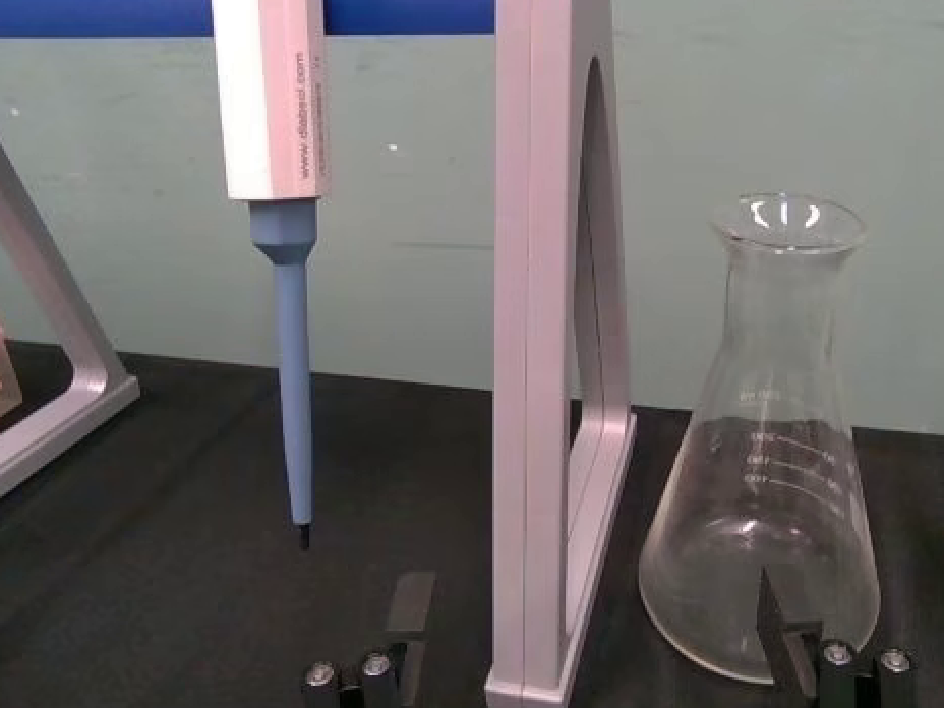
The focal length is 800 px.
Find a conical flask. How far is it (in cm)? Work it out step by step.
Location: (761, 491)
Edges: (743, 199), (762, 680)
Size in the image = sqrt((762 - 743)^2 + (680 - 199)^2) = 481 px
Physical size ≈ 15.4 cm
Depth = focal length * physical size / size in the image = 800 * 15.4 / 481 = 25.6 cm
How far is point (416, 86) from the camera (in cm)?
64.5
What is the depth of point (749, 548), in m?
0.240
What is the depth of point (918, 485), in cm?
34.6
